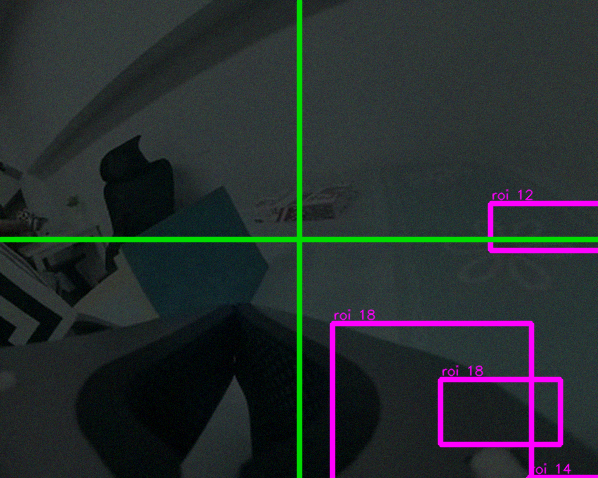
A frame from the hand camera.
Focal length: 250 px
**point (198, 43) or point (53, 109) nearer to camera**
That would be point (198, 43).

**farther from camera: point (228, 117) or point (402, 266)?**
Probably point (228, 117).

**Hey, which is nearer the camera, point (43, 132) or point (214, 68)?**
Point (214, 68), by the look of it.

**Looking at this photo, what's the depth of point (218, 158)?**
The camera is 40.4 in from point (218, 158).

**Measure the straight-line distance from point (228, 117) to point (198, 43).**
They're about 14.4 in apart.

